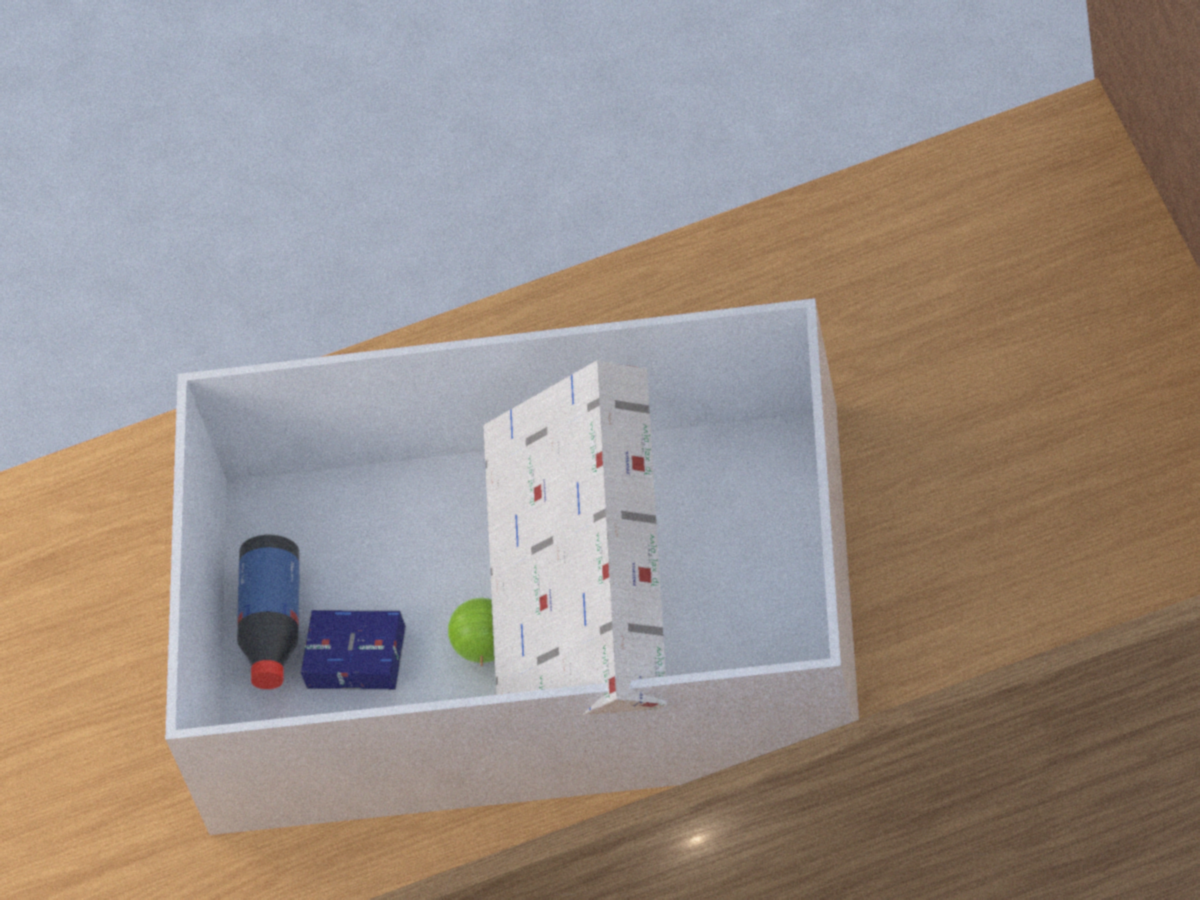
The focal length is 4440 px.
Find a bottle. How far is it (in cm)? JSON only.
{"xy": [268, 606], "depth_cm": 411.6}
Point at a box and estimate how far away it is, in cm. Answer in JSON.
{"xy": [353, 649], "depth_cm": 410.7}
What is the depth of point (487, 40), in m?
5.785
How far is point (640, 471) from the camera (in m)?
3.948
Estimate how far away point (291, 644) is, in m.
4.117
